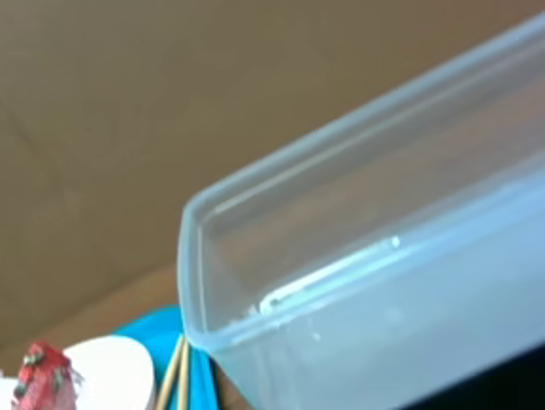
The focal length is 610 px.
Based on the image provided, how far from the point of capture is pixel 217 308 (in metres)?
0.369

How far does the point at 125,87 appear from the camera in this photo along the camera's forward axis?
56.9cm

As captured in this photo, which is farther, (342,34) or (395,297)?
(342,34)

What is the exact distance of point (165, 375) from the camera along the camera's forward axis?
0.443 metres

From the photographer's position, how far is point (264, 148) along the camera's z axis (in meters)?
0.612

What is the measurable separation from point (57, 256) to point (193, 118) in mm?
205

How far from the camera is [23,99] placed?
55.7cm

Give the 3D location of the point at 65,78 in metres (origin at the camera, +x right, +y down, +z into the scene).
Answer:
(-0.195, -0.120, 0.557)

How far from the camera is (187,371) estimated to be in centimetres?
44.4

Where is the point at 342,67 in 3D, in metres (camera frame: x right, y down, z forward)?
(0.061, -0.127, 0.595)

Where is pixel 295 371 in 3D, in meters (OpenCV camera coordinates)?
(0.010, 0.081, 0.304)

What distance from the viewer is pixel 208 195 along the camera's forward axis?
17.38 inches

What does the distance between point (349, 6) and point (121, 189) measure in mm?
272

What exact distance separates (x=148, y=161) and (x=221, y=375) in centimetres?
24.9

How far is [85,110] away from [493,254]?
16.10 inches

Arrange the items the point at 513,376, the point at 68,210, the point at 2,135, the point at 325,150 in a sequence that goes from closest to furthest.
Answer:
1. the point at 513,376
2. the point at 325,150
3. the point at 2,135
4. the point at 68,210

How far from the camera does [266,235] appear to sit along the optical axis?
0.462 meters

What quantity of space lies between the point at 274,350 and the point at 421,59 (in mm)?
395

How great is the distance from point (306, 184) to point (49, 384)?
0.233 meters

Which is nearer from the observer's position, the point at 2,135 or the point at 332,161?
the point at 332,161

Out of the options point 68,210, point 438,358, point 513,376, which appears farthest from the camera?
point 68,210

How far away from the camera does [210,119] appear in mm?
594

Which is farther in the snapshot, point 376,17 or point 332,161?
point 376,17
